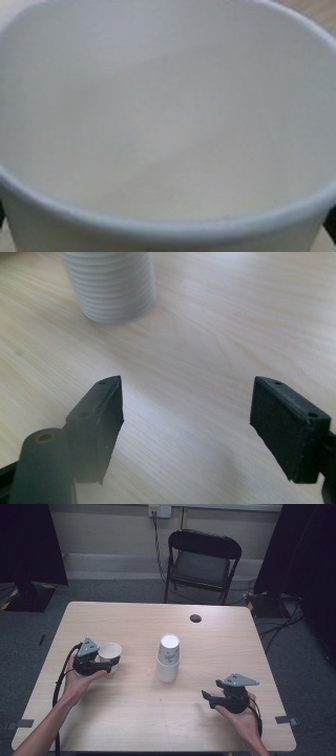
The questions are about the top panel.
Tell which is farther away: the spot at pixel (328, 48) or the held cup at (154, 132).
held cup at (154, 132)

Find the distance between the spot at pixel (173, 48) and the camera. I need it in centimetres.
10.1

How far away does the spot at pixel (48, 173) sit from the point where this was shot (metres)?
0.095

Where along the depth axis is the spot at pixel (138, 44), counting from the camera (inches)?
3.9

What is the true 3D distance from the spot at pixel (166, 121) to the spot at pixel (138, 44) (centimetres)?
2.0

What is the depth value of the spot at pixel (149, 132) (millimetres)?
110

